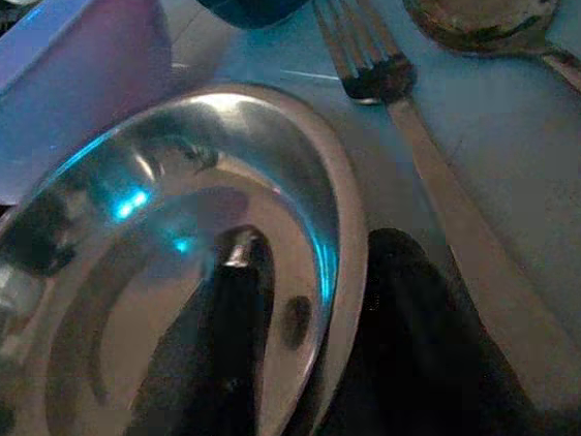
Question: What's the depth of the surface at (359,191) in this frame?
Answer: roughly 9.7 centimetres

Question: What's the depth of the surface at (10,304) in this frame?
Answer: roughly 15.1 centimetres

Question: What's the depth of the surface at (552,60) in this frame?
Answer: roughly 10.5 centimetres

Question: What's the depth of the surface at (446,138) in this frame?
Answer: roughly 11.1 centimetres

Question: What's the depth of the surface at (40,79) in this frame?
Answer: roughly 14.5 centimetres

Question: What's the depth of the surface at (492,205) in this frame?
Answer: roughly 9.2 centimetres

